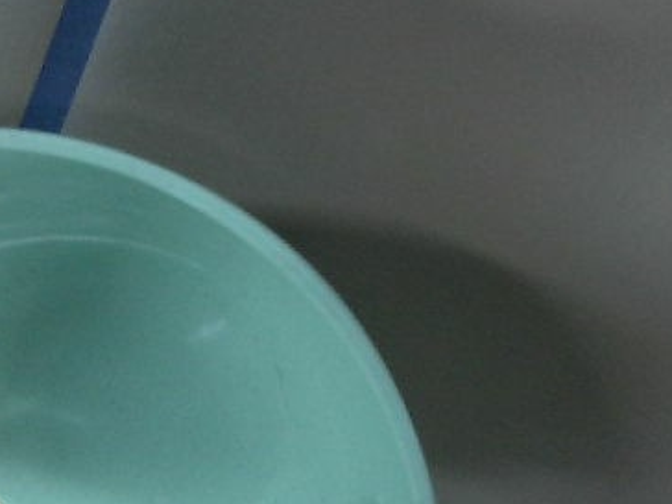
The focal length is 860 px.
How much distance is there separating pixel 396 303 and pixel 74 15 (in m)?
0.098

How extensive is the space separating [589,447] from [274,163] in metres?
0.098

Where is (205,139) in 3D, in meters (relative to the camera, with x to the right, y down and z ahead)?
(-0.030, -0.026, 0.196)

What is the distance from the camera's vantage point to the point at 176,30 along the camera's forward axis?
0.635 ft

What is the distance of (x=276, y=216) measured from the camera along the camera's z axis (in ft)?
0.644

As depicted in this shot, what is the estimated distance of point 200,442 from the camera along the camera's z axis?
20.2 cm

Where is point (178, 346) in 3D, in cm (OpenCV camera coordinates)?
(-3.6, 2.2, 20.0)

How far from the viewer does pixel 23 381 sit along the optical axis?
0.204 meters

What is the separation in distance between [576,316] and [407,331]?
39 mm

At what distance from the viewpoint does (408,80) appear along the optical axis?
0.622ft

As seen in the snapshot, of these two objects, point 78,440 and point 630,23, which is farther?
point 78,440

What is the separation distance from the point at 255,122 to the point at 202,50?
0.020 m

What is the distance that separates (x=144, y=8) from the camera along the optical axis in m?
0.193

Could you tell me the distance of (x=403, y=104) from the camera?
0.190 meters

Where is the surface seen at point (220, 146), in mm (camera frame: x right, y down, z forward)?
(-26, -24, 196)

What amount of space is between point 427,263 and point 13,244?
0.303 feet

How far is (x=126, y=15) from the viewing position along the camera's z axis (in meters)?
0.194

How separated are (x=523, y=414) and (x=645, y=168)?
6.2 cm

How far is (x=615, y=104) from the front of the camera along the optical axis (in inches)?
7.30
